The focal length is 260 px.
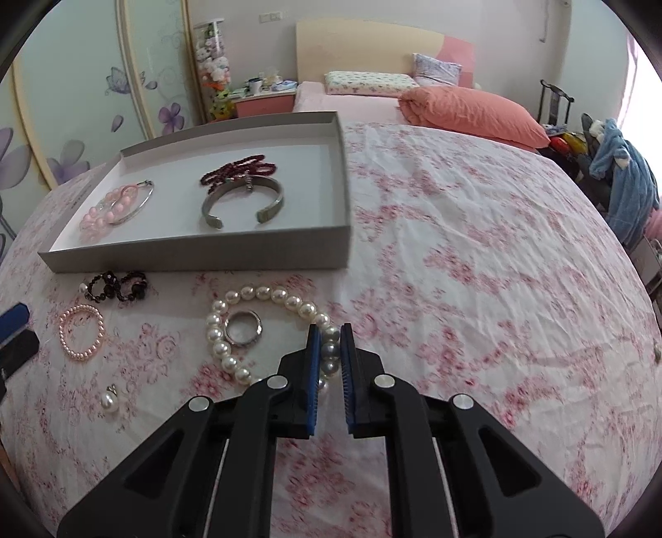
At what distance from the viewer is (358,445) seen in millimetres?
94

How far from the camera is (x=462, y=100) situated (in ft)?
2.687

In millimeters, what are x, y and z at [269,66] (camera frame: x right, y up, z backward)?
(-487, 1623, -1537)

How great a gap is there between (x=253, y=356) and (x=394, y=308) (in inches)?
3.16

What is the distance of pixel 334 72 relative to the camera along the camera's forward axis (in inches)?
58.84

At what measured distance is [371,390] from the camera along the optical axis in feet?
0.247

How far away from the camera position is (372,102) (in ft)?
4.157

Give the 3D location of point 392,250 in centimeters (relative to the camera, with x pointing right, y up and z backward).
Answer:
(4.1, 1.2, -16.4)

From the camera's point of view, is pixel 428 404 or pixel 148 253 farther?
pixel 148 253

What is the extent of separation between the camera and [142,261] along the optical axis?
142mm

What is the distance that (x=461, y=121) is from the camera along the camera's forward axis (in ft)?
2.707

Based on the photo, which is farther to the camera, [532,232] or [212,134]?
[212,134]

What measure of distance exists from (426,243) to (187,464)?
176mm

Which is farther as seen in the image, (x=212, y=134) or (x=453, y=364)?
(x=212, y=134)

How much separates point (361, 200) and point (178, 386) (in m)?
0.182

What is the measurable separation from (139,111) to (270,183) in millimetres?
1576

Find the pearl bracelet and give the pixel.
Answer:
(265, 295)

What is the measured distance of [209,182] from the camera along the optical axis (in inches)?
8.58
